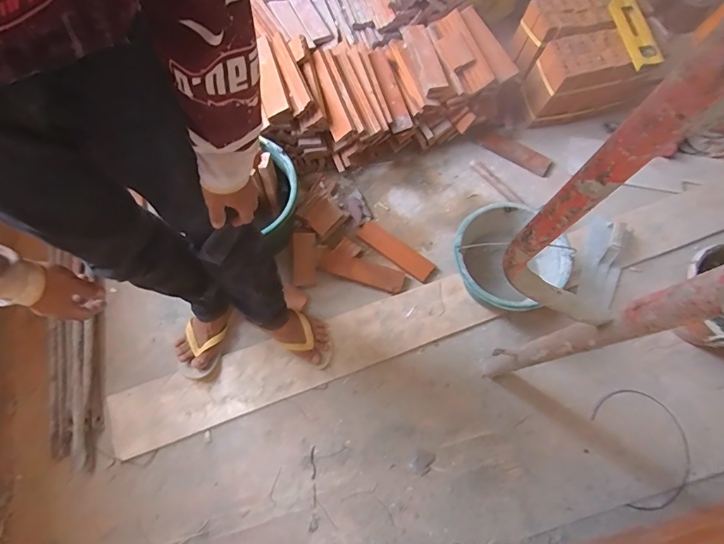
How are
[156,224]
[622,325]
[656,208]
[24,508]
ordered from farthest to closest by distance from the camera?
[656,208] > [24,508] > [156,224] > [622,325]

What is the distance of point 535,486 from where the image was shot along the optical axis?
38.26 inches

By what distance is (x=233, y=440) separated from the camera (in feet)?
3.333

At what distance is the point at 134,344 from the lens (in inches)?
42.98

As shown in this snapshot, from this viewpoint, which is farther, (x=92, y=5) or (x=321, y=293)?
(x=321, y=293)

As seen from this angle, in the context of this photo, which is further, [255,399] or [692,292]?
[255,399]

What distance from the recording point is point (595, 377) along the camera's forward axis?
41.39 inches

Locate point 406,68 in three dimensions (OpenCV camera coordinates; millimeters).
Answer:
(120, -556, 1154)

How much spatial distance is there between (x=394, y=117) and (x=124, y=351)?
93.4 cm

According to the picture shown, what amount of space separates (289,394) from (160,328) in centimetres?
38.8

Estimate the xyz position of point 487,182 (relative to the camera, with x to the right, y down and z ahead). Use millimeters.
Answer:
(376, -269, 1266)

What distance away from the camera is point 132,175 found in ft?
2.071

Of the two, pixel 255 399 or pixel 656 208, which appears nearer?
pixel 255 399

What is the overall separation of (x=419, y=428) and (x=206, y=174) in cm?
76.8

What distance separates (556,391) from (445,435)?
0.983 feet

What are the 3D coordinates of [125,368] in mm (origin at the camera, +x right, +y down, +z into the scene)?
(-595, 241, 1062)

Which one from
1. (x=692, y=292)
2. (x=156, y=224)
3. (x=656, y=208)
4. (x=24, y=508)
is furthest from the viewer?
(x=656, y=208)

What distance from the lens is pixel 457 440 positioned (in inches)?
40.09

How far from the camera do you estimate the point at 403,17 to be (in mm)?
1184

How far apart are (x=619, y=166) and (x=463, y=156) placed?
111.6 centimetres

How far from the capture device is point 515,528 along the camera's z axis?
94.7 cm

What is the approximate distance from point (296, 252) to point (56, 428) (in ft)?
2.286

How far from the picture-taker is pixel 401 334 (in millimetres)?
1104
